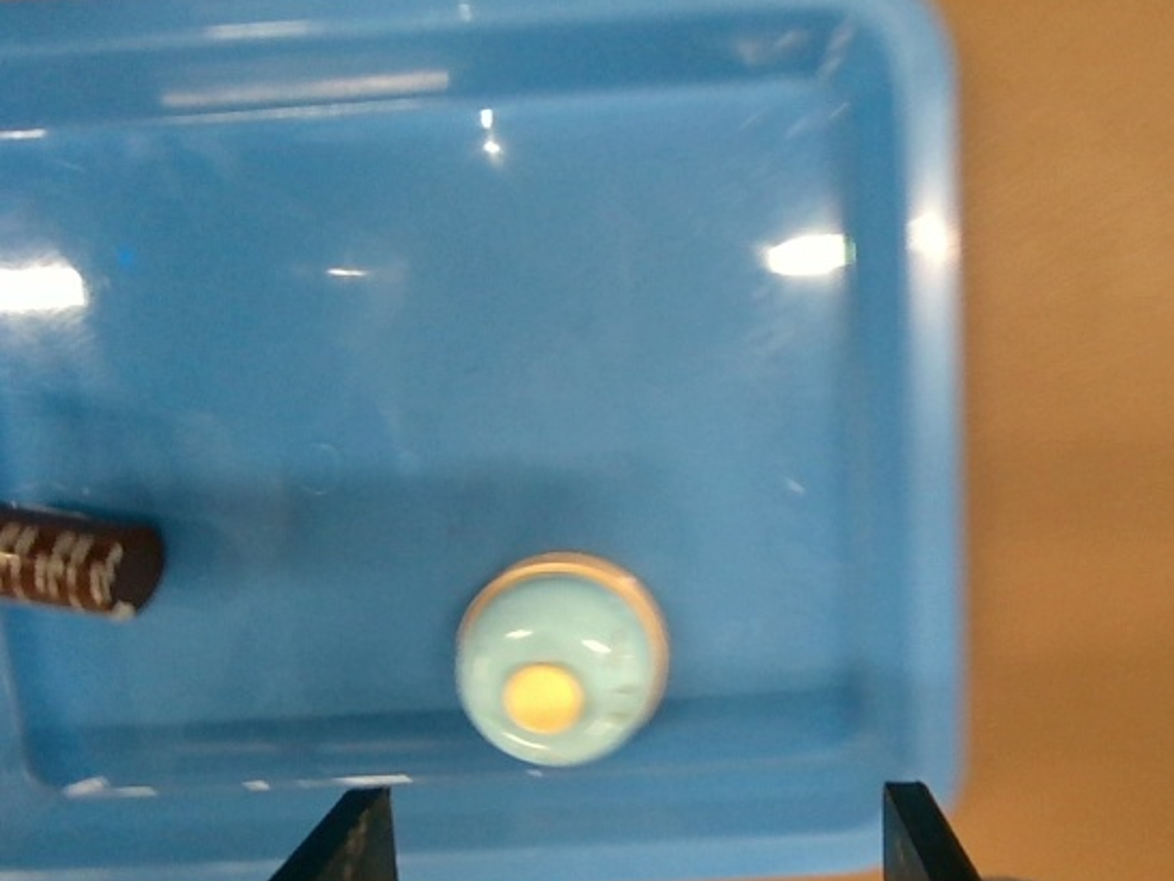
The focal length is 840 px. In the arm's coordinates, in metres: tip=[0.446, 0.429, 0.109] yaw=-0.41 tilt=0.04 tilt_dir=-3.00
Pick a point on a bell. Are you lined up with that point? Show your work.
Bell: pixel (562, 662)
Spot straight below the gripper: (665, 648)
Gap right in the image: about -0.027 m
Gap up in the image: about 0.004 m
Image right, in the arm's axes = (cos(yaw), sin(yaw)) = (cos(-0.41), sin(-0.41)) = (0.917, -0.399)
Image up, in the arm's axes = (-sin(yaw), cos(yaw)) = (0.399, 0.917)
Move = gap right * image right + gap up * image up = -0.027 * (0.917, -0.399) + 0.004 * (0.399, 0.917) = (-0.023, 0.014) m
Goal = tip + move = (0.446, 0.429) + (-0.023, 0.014) = (0.423, 0.443) m
Distance to move = sqrt((-0.023)^2 + 0.014^2) = 0.027 m
Lined up (within 0.02 m)? 0.027 >= 0.02, so no
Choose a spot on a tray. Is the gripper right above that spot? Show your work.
Tray: pixel (904, 366)
Spot straight below the gripper: (665, 648)
Gap right in the image: about 0.070 m
Gap up in the image: about 0.085 m
Image right, in the arm's axes = (cos(yaw), sin(yaw)) = (cos(-0.41), sin(-0.41)) = (0.917, -0.399)
Image up, in the arm's axes = (-sin(yaw), cos(yaw)) = (0.399, 0.917)
Move = gap right * image right + gap up * image up = 0.070 * (0.917, -0.399) + 0.085 * (0.399, 0.917) = (0.098, 0.050) m
Goal = tip + move = (0.446, 0.429) + (0.098, 0.050) = (0.544, 0.479) m
Distance to move = sqrt(0.098^2 + 0.050^2) = 0.110 m
Lined up (within 0.02 m)? 0.110 >= 0.02, so no
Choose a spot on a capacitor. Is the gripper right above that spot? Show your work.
Capacitor: pixel (76, 566)
Spot straight below the gripper: (665, 648)
Gap right in the image: about -0.177 m
Gap up in the image: about 0.030 m
Image right, in the arm's axes = (cos(yaw), sin(yaw)) = (cos(-0.41), sin(-0.41)) = (0.917, -0.399)
Image up, in the arm's axes = (-sin(yaw), cos(yaw)) = (0.399, 0.917)
Move = gap right * image right + gap up * image up = -0.177 * (0.917, -0.399) + 0.030 * (0.399, 0.917) = (-0.150, 0.098) m
Goal = tip + move = (0.446, 0.429) + (-0.150, 0.098) = (0.296, 0.527) m
Distance to move = sqrt((-0.150)^2 + 0.098^2) = 0.179 m
Lined up (within 0.02 m)? 0.179 >= 0.02, so no
